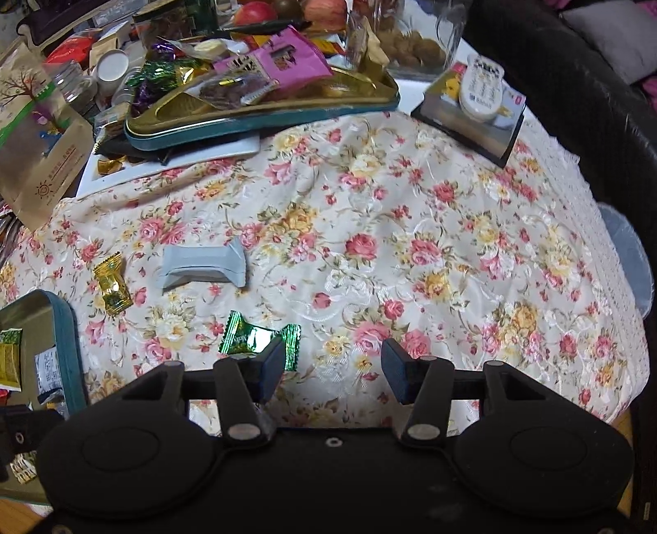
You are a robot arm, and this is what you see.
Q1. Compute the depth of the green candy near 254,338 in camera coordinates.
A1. About 21.1 centimeters.

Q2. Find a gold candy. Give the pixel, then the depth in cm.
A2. 111,283, 21.7 centimeters

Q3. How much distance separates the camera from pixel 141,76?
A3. About 24.0 centimeters.

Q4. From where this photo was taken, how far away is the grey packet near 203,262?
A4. About 21.9 centimeters.

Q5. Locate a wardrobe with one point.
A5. No wardrobe in this image.

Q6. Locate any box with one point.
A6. 480,90

